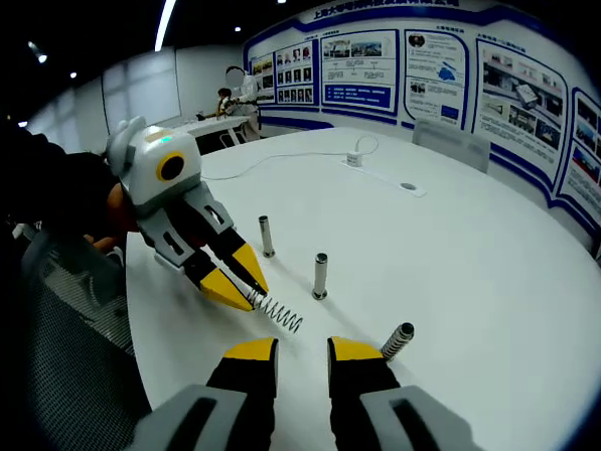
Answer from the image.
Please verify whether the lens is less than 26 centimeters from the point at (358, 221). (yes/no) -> No
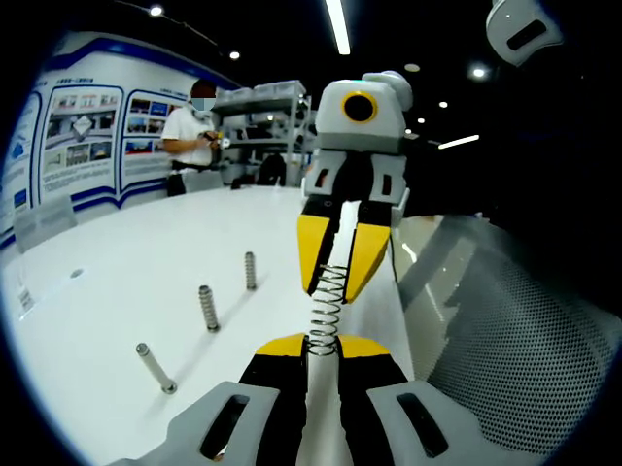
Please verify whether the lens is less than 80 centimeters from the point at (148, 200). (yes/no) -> No
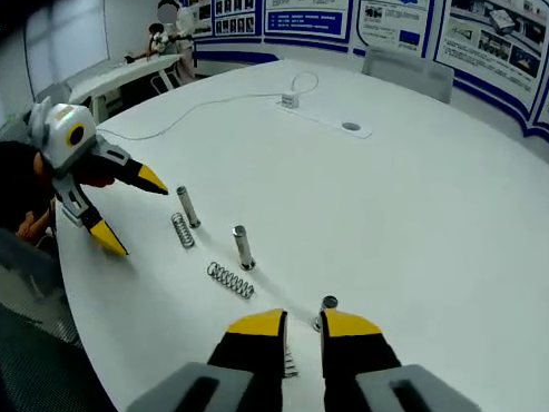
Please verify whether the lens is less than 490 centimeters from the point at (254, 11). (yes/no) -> Yes
